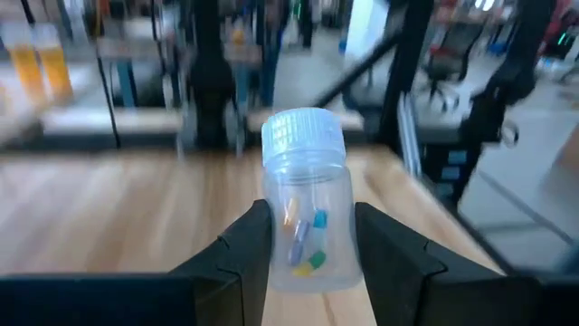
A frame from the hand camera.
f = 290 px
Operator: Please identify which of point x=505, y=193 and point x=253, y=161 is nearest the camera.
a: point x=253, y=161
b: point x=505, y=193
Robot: a
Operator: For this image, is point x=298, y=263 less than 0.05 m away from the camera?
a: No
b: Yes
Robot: a
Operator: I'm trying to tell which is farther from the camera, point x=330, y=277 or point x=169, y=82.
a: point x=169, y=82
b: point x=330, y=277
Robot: a
